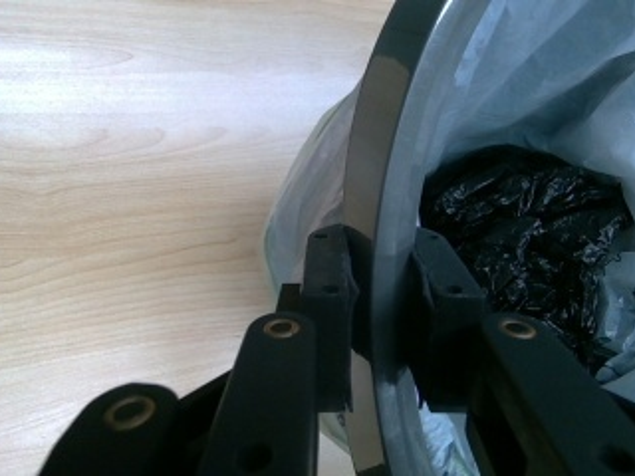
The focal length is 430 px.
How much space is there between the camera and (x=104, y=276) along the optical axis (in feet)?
1.119

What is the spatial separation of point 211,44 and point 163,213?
0.496 feet

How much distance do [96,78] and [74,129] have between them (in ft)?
0.147

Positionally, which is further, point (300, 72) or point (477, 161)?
point (300, 72)

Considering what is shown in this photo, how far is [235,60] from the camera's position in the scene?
1.241 feet

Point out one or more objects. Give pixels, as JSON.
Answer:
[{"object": "ring", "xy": [370, 149]}, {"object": "liner", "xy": [544, 68]}]

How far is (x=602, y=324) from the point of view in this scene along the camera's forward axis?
0.247 metres

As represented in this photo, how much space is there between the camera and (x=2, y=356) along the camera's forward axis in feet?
1.047

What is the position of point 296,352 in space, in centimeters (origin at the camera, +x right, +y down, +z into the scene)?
(-0.3, 1.8, 6.6)

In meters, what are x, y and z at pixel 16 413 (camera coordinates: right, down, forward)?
(-0.222, 0.130, 0.321)

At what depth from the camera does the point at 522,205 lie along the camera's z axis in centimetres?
25.2

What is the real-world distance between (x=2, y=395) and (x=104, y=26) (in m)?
0.292

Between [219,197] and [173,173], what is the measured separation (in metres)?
0.041

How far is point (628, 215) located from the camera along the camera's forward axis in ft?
0.780

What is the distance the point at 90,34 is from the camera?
34.3 cm

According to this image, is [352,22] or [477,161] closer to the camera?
[477,161]

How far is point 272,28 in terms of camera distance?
39.0 centimetres

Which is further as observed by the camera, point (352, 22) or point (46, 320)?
point (352, 22)
